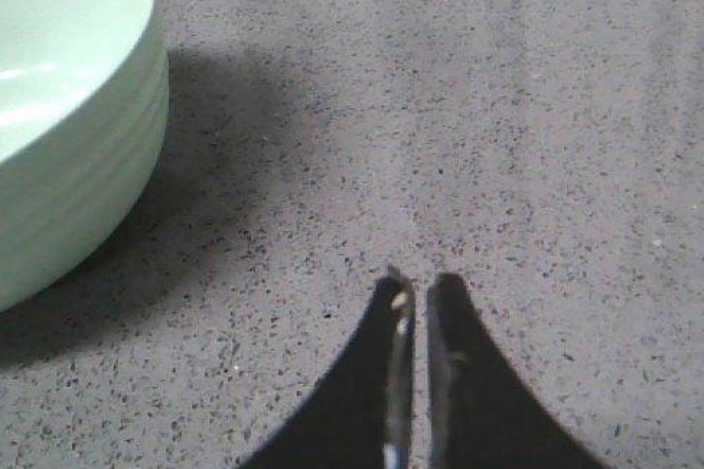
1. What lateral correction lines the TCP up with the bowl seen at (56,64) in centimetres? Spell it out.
Eighteen centimetres left.
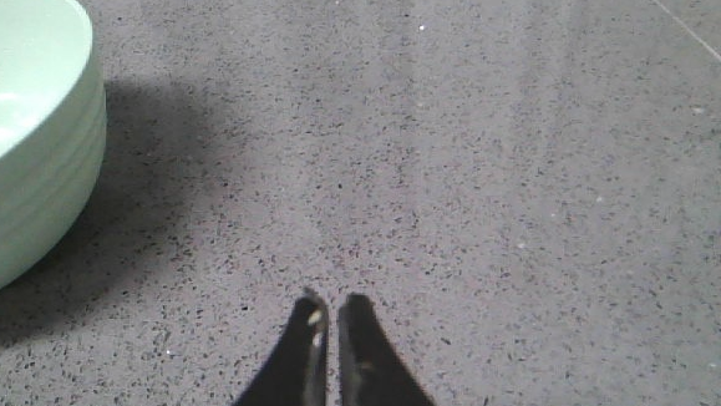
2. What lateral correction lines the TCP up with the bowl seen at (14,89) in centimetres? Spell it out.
Eighteen centimetres left.
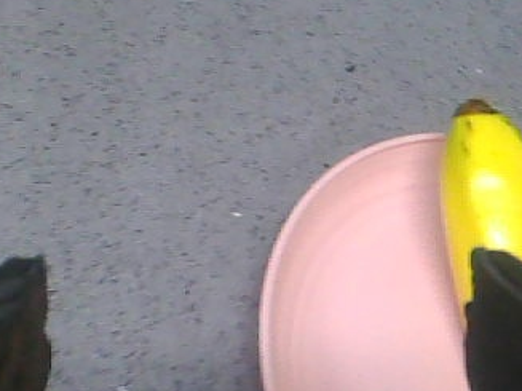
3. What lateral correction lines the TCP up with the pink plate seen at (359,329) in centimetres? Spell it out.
Four centimetres right.
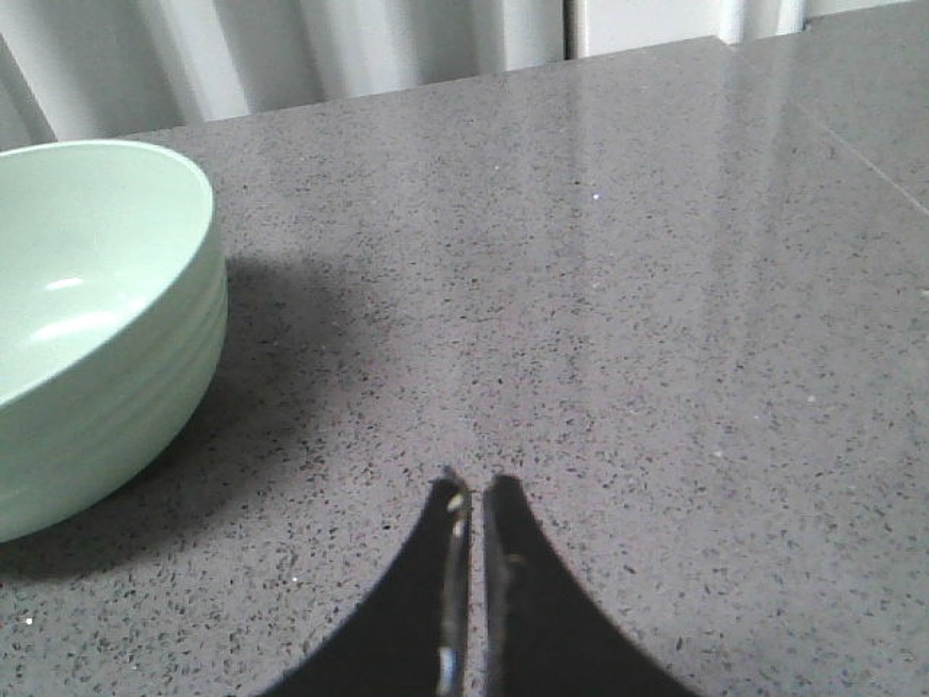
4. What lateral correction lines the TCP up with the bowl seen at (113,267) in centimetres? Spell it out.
Seventeen centimetres left.
